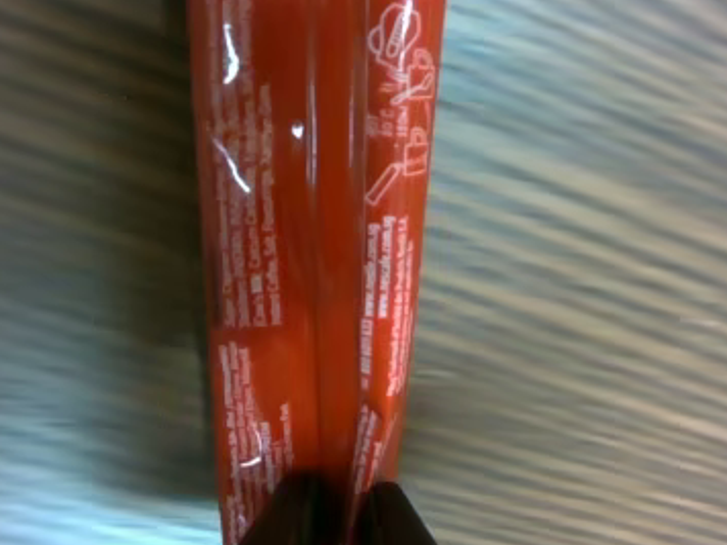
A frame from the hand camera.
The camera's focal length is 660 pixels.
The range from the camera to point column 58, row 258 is 87 millimetres.
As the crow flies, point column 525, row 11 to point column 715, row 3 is 28 millimetres.
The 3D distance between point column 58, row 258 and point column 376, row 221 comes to 43 millimetres.
